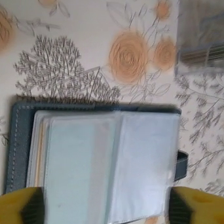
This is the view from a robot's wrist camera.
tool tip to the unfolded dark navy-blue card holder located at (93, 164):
4 in
